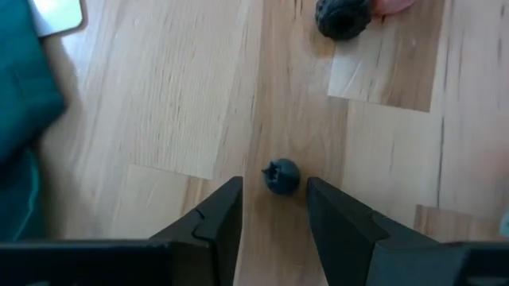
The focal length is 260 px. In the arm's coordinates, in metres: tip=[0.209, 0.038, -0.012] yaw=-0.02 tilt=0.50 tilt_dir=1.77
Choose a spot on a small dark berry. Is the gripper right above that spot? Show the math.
Small dark berry: at (280, 175)
Where the gripper would land: (280, 190)
Gap right in the picture ~ 0.000 m
Gap up in the picture ~ 0.006 m
Picture right, in the arm's axes = (cos(yaw), sin(yaw)) = (cos(-0.02), sin(-0.02)) = (1.000, -0.020)
Picture up, in the arm's axes = (-sin(yaw), cos(yaw)) = (0.020, 1.000)
Move = gap right * picture right + gap up * picture up = 0.000 * (1.000, -0.020) + 0.006 * (0.020, 1.000) = (0.000, 0.006) m
New position = tip + move = (0.209, 0.038) + (0.000, 0.006) = (0.209, 0.044) m
Distance to move = sqrt(0.000**2 + 0.006**2) = 0.006 m
Lined up (within 0.02 m)? 0.006 < 0.02, so yes
